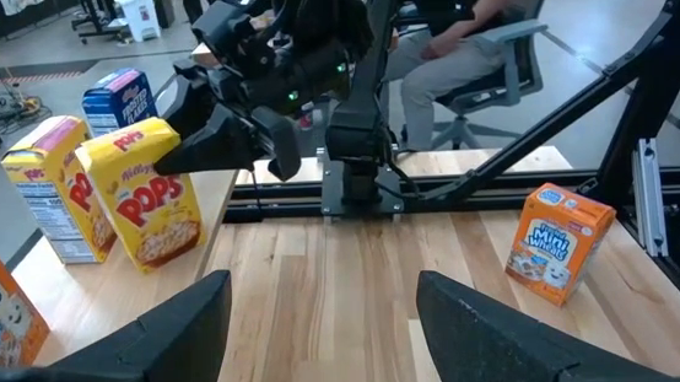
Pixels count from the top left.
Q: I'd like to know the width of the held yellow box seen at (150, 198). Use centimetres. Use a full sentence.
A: The real-world width of the held yellow box seen at (150, 198) is close to 7.0 centimetres.
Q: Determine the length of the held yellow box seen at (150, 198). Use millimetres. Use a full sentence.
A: The longest measurement of the held yellow box seen at (150, 198) is around 127 millimetres.
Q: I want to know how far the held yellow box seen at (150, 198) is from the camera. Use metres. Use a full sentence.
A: In this image, the depth of the held yellow box seen at (150, 198) is roughly 0.345 metres.
